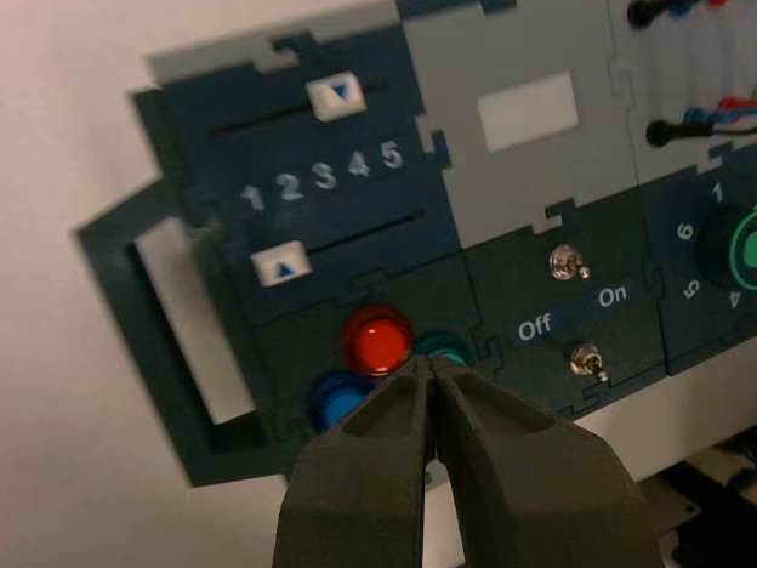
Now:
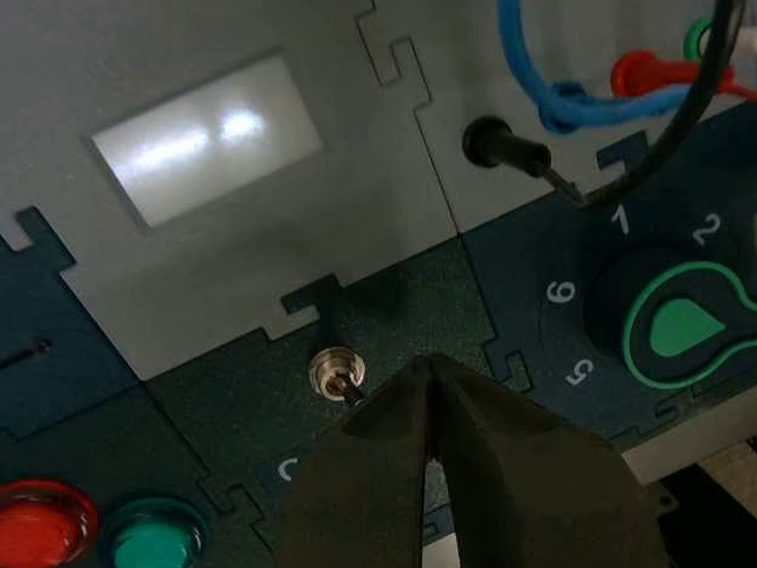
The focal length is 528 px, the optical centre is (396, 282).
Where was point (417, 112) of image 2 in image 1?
[627, 112]
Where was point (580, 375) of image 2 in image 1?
[691, 291]
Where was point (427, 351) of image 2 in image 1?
[612, 257]
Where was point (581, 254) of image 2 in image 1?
[697, 209]
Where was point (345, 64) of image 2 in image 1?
[598, 81]
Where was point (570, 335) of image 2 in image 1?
[688, 262]
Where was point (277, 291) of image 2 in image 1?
[544, 203]
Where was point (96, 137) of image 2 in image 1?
[479, 99]
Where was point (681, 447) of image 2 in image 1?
[714, 422]
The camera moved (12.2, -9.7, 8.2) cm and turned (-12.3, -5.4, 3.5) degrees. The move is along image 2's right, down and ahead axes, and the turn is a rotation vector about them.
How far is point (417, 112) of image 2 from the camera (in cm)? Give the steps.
Match in image 1: (627, 112)
Lens distortion: small
Without the rotation = (627, 112) rotated by (12.3, 5.4, -3.5) degrees = (702, -56)
Disparity in x = 702 - 417 = 285 px
Pixels from centre = 702 - 396 = 306 px
Depth = (focal length * move right - pixels from centre * move ahead) / disparity = (528 * 12.2 - 306 * 8.2) / 285 = (6441.6 - 2509.2) / 285 = 3932.4 / 285 = 13.8 cm
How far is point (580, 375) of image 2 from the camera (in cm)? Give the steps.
Match in image 1: (691, 291)
Lens distortion: small
Without the rotation = (691, 291) rotated by (12.3, 5.4, -3.5) degrees = (765, 152)
Disparity in y = 152 - 375 = -223 px
Pixels from centre = 152 - 282 = -130 px
Depth = (focal length * move down - pixels from centre * move ahead) / disparity = (528 * (-9.7) - (-130) * 8.2) / (-223) = (-5121.6 - (-1066)) / (-223) = -4055.6 / (-223) = 18.2 cm
